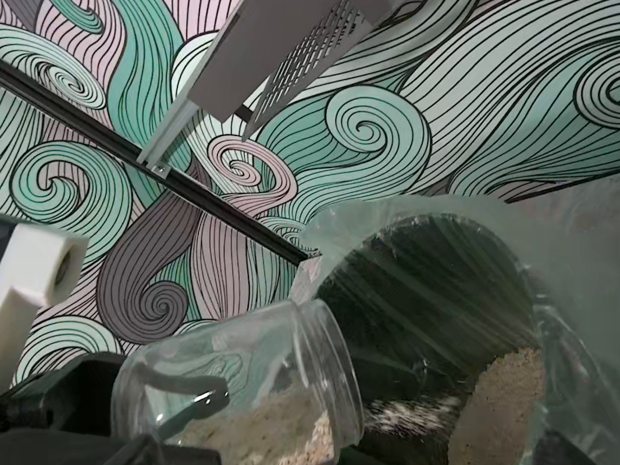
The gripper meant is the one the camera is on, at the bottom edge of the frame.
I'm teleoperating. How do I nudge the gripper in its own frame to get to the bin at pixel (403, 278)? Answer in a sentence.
It's 0.047 m right, 0.073 m down and 0.184 m forward in the gripper's frame.

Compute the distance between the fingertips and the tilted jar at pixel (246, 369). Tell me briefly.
Something like 0.100 m.

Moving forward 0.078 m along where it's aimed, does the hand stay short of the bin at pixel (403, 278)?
yes

